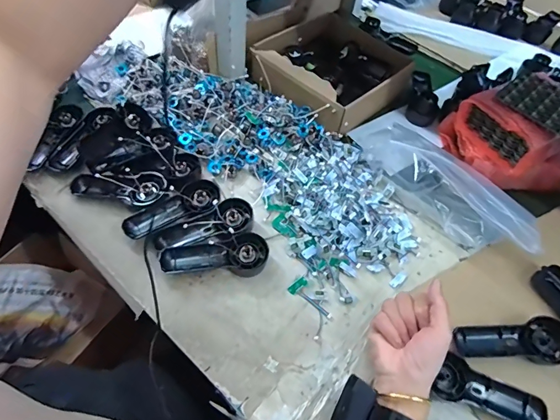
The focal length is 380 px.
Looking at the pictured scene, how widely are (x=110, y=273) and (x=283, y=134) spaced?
1.203ft

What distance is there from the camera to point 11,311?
0.82 m

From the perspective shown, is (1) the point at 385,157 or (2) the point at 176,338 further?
(1) the point at 385,157

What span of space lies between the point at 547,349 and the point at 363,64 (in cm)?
58.5

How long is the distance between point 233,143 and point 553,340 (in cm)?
55.7

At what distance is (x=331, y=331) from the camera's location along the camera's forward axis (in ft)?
1.69

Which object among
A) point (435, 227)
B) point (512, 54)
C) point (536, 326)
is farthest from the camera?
point (512, 54)

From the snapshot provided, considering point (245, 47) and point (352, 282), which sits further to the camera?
point (245, 47)

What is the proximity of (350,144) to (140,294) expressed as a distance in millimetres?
436

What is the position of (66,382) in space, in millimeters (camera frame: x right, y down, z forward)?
(-254, 205, 446)

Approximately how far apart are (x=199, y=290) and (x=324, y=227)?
0.683ft

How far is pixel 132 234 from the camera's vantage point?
1.781 feet

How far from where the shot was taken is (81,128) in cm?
64.6

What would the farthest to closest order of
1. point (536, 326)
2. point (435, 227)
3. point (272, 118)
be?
1. point (272, 118)
2. point (435, 227)
3. point (536, 326)

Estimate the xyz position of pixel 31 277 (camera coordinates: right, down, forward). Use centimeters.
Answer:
(-56.5, 15.4, 85.5)

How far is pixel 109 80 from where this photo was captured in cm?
72.1

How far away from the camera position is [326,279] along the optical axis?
551 mm

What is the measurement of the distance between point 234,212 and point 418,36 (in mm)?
707

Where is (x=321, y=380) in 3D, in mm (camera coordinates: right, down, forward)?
(53, 218, 480)

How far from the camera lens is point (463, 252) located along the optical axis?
1.989 ft

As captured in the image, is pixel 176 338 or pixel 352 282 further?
pixel 352 282

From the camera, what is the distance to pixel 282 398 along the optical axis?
0.47 meters

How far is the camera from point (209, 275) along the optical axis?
0.55 meters
